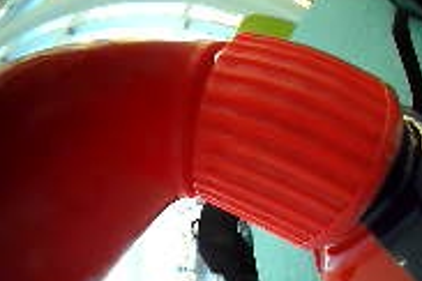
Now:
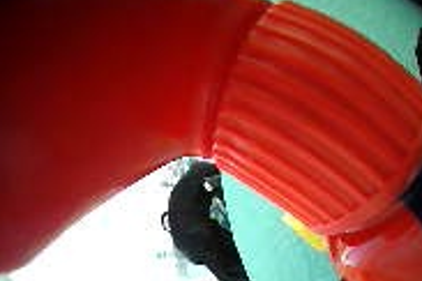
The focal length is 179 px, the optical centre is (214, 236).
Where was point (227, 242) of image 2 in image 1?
[248, 256]
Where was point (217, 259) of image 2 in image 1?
[236, 270]
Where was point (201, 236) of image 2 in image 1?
[226, 245]
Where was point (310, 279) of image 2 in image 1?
out of view
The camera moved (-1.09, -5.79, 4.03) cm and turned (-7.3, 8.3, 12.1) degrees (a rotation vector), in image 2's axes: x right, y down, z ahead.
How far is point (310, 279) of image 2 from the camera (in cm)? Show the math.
Match in image 1: out of view, so can't triangulate
Estimated depth: about 24.4 cm
